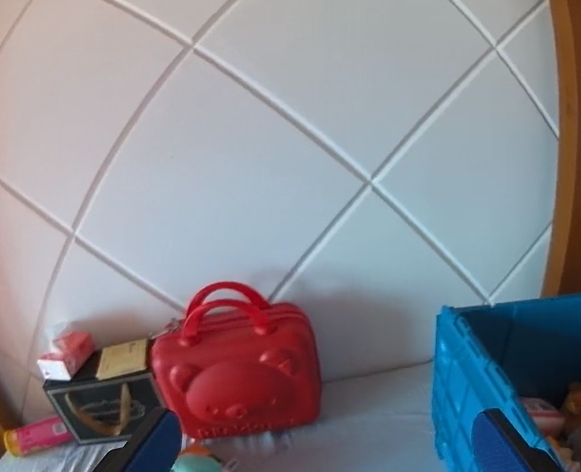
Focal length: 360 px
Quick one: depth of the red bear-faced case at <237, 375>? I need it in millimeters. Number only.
554
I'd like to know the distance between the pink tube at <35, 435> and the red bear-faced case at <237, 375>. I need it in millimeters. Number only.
567
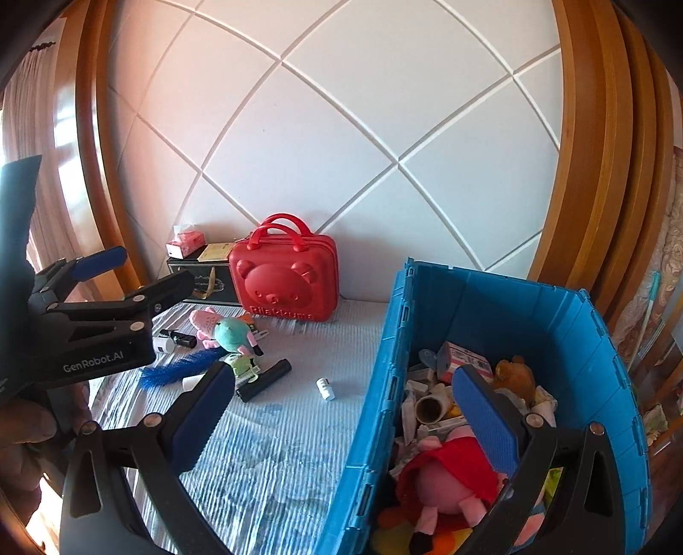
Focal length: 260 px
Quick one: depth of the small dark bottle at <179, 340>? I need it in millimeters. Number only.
675
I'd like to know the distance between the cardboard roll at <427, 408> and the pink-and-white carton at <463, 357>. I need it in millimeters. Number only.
189
